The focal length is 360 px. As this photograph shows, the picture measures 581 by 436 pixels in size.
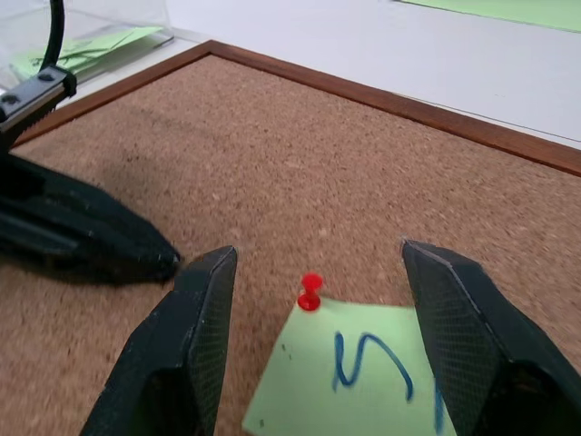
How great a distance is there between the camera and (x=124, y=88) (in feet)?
0.804

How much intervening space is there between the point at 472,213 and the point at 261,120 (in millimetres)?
123

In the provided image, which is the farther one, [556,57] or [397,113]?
[556,57]

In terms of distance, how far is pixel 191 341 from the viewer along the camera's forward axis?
6.4 cm

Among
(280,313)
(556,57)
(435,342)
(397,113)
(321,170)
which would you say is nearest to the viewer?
(435,342)

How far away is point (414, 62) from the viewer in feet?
0.905

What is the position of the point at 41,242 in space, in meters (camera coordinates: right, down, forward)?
(-0.080, 0.007, 0.116)

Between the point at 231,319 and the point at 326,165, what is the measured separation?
89 millimetres

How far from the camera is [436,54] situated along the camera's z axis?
0.927ft

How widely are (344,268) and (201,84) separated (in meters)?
0.179

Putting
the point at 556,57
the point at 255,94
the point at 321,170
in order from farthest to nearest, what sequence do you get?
the point at 556,57 > the point at 255,94 > the point at 321,170

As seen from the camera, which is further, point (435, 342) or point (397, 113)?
point (397, 113)

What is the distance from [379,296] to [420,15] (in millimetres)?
334

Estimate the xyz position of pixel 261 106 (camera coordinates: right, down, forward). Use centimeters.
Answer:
(-1.4, -6.9, 21.9)

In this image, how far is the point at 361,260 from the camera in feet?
0.444

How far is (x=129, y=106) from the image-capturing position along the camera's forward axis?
23.0cm

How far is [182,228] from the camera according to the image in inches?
6.00

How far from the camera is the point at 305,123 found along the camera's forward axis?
0.203 meters

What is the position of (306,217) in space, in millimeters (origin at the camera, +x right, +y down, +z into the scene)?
(9, -1, 152)

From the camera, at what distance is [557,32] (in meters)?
0.300

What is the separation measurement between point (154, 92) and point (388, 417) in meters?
0.234

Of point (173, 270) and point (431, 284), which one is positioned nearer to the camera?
point (431, 284)

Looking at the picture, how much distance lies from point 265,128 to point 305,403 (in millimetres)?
145
